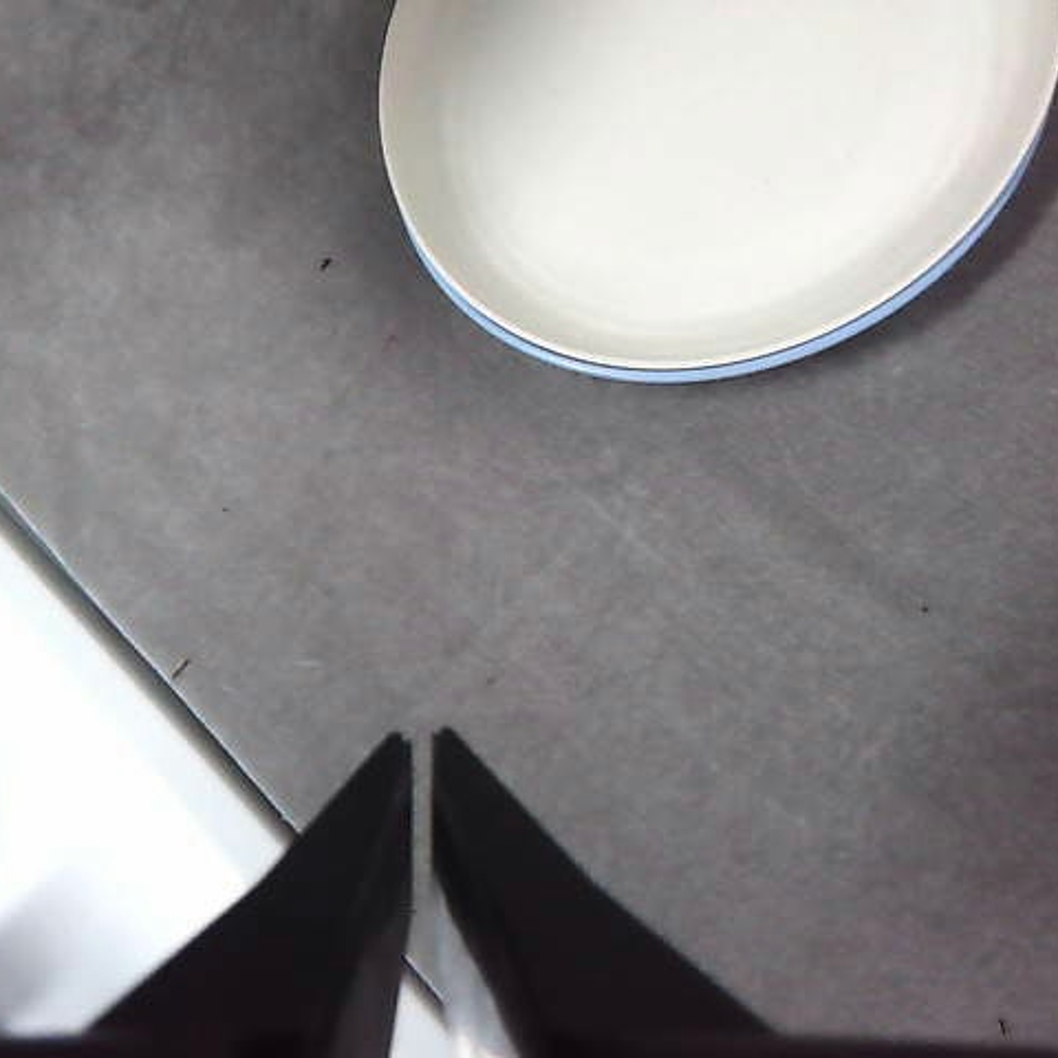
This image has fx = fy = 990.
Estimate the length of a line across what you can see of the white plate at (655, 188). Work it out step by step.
Real span ≈ 18.1 cm
Opposite edges: (395, 190), (1008, 190)
Span in the image = 1008 − 395 = 613 px
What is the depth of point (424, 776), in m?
0.319
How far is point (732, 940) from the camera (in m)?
0.280
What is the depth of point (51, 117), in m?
0.432
